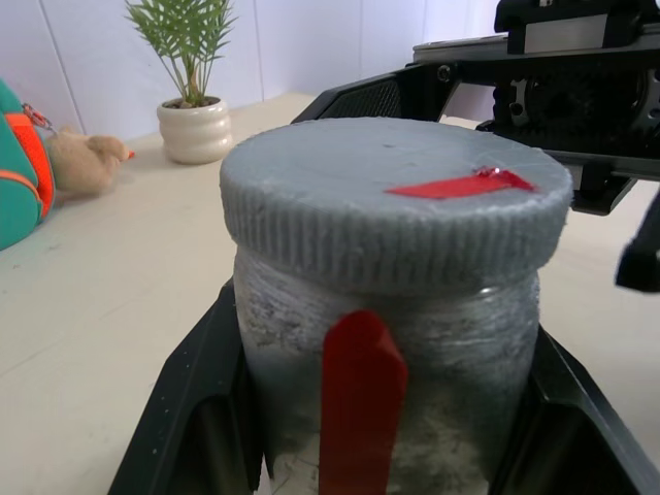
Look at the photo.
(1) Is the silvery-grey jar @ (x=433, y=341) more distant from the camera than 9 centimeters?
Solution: no
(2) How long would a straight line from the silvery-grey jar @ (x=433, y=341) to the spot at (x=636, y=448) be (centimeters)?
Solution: 3.2 centimeters
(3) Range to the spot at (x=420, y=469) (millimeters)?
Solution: 60 millimeters
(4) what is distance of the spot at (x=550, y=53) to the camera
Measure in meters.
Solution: 0.100 meters
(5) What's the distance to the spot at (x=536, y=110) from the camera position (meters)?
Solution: 0.112 meters
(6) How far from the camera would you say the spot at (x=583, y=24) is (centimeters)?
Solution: 9.1 centimeters
